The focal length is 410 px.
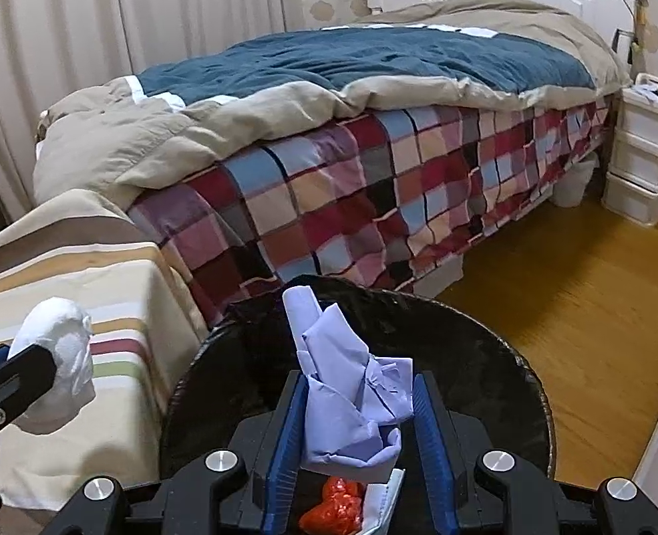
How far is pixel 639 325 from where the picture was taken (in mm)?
937

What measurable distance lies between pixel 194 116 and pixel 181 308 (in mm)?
266

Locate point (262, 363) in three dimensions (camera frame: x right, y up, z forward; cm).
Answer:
(-6.0, -8.5, 36.0)

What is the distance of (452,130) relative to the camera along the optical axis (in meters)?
0.74

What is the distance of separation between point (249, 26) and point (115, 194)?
2.07m

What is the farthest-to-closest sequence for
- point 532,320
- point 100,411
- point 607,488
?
point 532,320 → point 100,411 → point 607,488

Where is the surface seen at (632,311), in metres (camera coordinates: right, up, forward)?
(0.902, -0.125, 0.985)

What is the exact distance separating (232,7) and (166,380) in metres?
2.27

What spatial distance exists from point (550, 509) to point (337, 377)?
0.07 meters

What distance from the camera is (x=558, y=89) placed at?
89.4cm

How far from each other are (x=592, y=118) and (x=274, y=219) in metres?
1.26

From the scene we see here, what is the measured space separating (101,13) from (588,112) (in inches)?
82.83

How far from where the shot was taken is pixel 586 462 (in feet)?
2.23

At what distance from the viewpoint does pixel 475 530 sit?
0.06 meters

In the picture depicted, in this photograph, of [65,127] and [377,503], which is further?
[65,127]

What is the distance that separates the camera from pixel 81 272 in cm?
31.4

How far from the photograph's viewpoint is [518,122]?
0.88m

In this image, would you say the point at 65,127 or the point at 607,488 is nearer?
the point at 607,488

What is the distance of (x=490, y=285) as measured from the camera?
3.848 ft

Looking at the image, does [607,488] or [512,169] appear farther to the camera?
[512,169]

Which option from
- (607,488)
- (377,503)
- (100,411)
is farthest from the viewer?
(377,503)

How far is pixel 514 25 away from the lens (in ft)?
4.09

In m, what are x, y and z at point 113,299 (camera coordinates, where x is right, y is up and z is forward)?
(-0.163, -0.023, 0.280)
